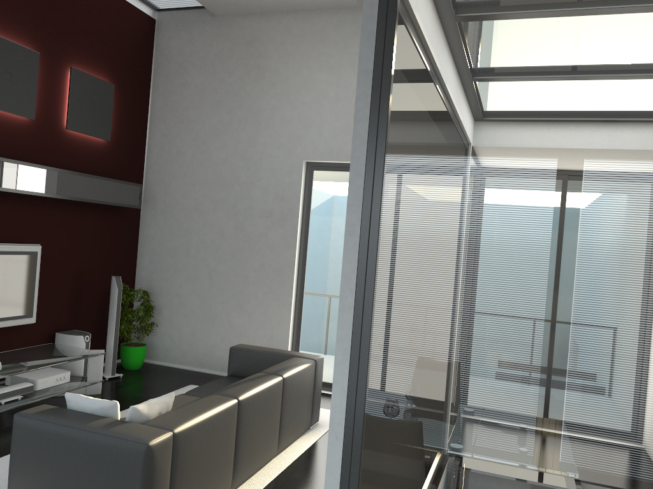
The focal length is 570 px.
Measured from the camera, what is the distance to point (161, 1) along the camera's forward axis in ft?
23.3

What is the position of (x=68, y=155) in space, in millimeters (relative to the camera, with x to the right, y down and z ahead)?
(-2839, -979, 6223)

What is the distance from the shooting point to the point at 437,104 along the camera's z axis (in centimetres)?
170

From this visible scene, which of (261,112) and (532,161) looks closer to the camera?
(532,161)

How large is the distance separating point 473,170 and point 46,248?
5554 millimetres

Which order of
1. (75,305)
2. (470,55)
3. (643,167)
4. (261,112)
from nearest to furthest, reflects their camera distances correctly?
(643,167)
(470,55)
(75,305)
(261,112)

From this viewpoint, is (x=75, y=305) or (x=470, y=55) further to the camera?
(x=75, y=305)

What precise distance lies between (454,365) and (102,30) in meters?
6.39

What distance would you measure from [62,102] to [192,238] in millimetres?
2152

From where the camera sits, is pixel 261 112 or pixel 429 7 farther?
pixel 261 112

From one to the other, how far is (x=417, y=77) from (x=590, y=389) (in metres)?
1.03

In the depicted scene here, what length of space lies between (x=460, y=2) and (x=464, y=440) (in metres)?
1.29

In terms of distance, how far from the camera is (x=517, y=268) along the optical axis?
1616 millimetres

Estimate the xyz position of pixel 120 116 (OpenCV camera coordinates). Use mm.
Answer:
(-2533, -1575, 6966)

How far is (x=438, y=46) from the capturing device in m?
1.70

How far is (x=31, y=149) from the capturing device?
227 inches

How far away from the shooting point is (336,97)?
6613mm

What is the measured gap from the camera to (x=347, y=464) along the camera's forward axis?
176cm

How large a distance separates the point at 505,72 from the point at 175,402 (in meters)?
3.74

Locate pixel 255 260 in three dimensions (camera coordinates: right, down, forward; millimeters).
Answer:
(-869, 191, 6908)

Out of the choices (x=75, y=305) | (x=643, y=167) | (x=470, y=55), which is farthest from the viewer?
(x=75, y=305)

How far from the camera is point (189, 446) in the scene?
3226mm

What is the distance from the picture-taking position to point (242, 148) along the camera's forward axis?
700cm
